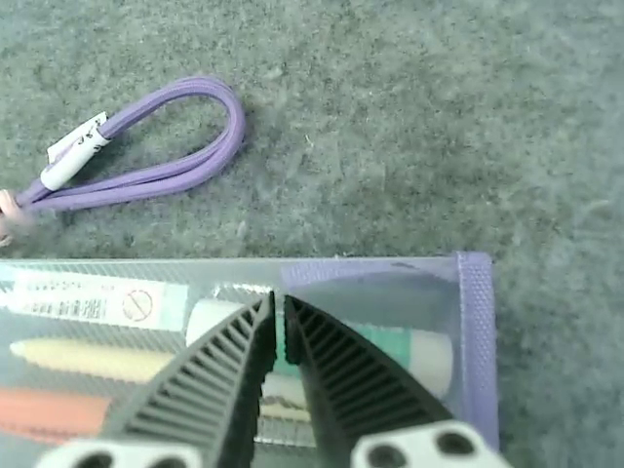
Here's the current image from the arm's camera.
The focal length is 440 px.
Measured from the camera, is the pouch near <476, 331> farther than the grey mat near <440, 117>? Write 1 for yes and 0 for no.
0
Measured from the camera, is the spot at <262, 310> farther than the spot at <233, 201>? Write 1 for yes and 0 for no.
0
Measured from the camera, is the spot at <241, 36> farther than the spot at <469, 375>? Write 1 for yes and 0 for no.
1
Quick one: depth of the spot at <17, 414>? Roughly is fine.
roughly 14 cm
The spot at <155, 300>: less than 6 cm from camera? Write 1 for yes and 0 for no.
0
